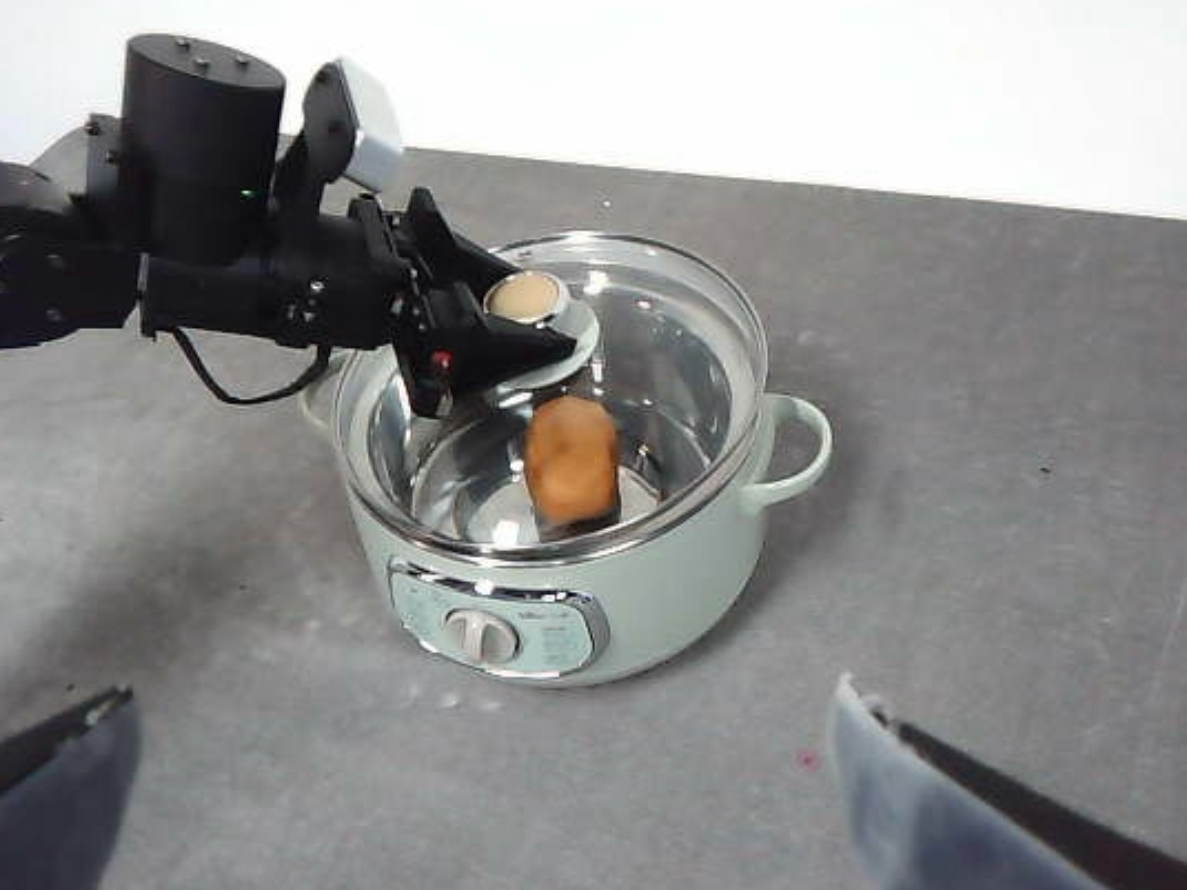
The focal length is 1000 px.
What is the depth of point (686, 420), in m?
0.60
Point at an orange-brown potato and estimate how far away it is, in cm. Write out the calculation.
Location: (569, 462)
Edges: (571, 398), (571, 522)
Size in the image = 522 - 398 = 124 px
True size ~ 7.1 cm
Depth = focal length * true size / size in the image = 1000 * 7.1 / 124 = 57.3 cm
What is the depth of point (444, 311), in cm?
47.2
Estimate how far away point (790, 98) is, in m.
0.81
